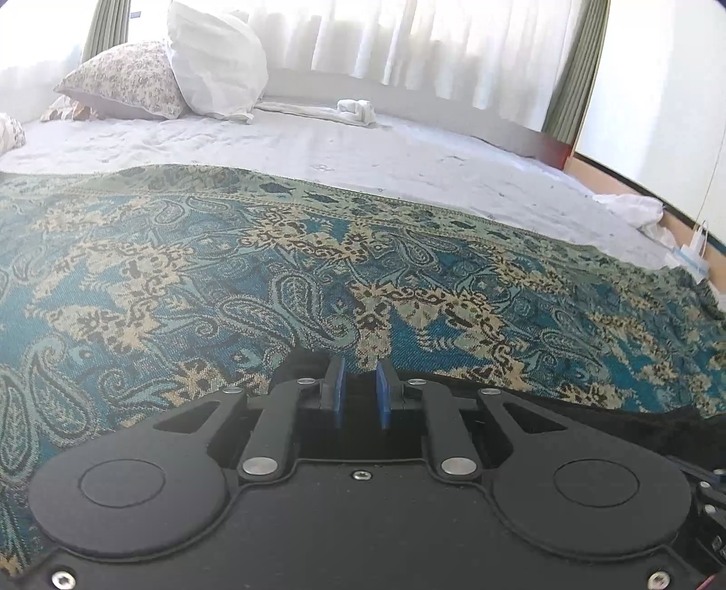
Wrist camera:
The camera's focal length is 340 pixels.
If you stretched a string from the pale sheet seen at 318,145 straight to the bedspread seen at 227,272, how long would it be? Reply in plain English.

~18.1 inches

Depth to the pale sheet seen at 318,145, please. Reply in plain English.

Somewhere near 23.7 inches.

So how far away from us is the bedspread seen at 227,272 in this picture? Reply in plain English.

The bedspread seen at 227,272 sits about 8.6 inches away.

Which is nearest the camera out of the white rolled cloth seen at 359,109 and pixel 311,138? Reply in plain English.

Should be pixel 311,138.

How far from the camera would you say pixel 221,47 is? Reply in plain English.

Close to 25.4 inches.

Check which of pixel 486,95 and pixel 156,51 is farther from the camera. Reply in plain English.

That would be pixel 486,95.

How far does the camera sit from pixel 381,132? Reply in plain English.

Close to 35.6 inches.

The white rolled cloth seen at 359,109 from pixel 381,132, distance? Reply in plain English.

It's about 5.0 inches.

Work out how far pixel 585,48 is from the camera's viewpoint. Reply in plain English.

I'd say 42.5 inches.

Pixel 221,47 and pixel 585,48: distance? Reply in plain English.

Estimated: 64.2 inches.

